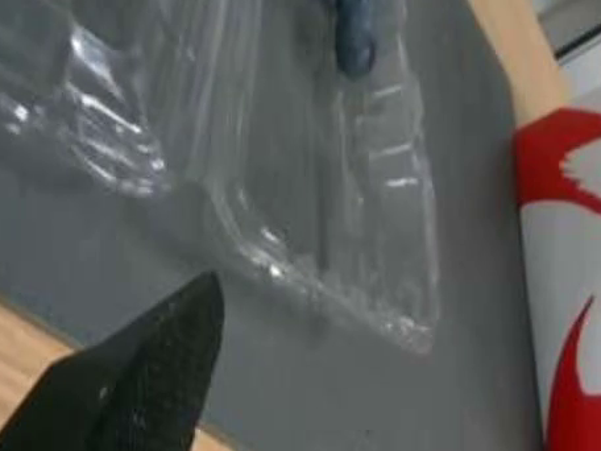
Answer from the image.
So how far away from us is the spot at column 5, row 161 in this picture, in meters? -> 0.166
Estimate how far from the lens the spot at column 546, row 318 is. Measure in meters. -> 0.431
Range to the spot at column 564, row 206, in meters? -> 0.455
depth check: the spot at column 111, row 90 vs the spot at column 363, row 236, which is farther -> spot at column 363, row 236
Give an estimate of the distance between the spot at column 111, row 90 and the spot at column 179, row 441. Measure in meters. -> 0.112
